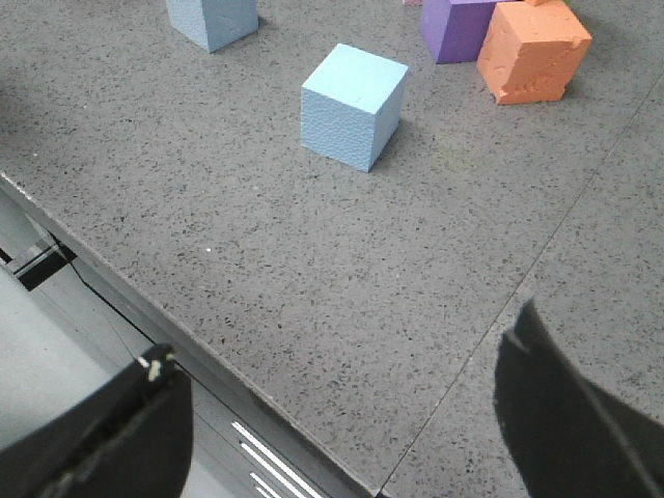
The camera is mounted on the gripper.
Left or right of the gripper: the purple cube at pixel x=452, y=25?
right
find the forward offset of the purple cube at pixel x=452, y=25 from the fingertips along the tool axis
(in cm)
39.4
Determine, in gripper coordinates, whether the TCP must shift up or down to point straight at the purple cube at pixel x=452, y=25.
up
